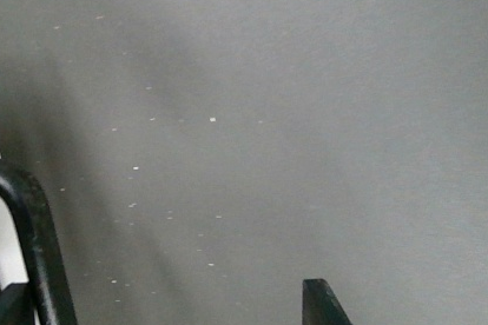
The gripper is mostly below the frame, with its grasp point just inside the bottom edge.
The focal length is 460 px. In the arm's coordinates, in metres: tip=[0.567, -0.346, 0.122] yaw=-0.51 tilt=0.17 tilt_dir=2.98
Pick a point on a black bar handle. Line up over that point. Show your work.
Black bar handle: pixel (38, 263)
Spot straight below the gripper: (216, 206)
Gap right in the picture ≈ -0.035 m
Gap up in the picture ≈ 0.028 m, ignoring height (the point only appears below the landing spot because of the viewpoint)
Picture right, in the arm's axes = (cos(yaw), sin(yaw)) = (cos(-0.51), sin(-0.51)) = (0.873, -0.488)
Picture up, in the arm's axes = (-sin(yaw), cos(yaw)) = (0.488, 0.873)
Move = gap right × picture right + gap up × picture up = -0.035 × (0.873, -0.488) + 0.028 × (0.488, 0.873) = (-0.017, 0.042) m
Goal = tip + move = (0.567, -0.346) + (-0.017, 0.042) = (0.550, -0.304) m
Distance to move = √((-0.017)² + 0.042²) = 0.045 m
Lined up before moving (within 0.02 m)? 0.045 ≥ 0.02, so no
